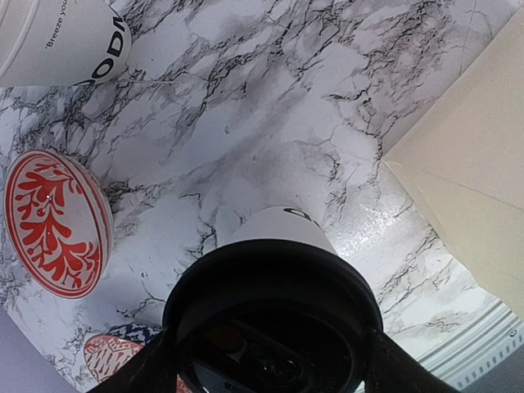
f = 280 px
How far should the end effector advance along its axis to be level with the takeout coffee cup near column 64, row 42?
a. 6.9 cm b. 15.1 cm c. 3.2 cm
a.
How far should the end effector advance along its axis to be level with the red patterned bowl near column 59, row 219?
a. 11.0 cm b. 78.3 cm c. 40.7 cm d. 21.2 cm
a.
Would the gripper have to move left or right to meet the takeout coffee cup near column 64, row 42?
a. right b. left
b.
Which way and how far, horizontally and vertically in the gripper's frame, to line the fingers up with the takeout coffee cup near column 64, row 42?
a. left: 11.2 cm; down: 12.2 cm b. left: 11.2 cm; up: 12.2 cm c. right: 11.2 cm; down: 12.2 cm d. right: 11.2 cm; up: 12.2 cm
b.
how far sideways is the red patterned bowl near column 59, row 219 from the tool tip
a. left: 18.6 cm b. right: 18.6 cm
a.
